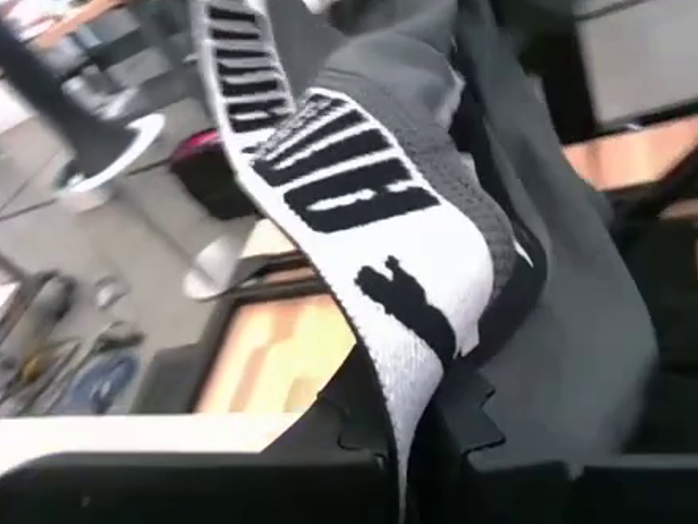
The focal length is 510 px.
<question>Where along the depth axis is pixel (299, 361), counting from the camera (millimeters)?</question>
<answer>around 626 mm</answer>
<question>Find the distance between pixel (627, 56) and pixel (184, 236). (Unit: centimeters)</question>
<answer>around 214.3 cm</answer>
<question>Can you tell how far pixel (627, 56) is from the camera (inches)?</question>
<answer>around 74.5 in</answer>
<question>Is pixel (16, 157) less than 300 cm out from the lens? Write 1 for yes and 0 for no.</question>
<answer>0</answer>
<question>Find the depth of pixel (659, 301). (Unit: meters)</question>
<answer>around 0.404 m</answer>
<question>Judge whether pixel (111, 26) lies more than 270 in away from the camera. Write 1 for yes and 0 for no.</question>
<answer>0</answer>
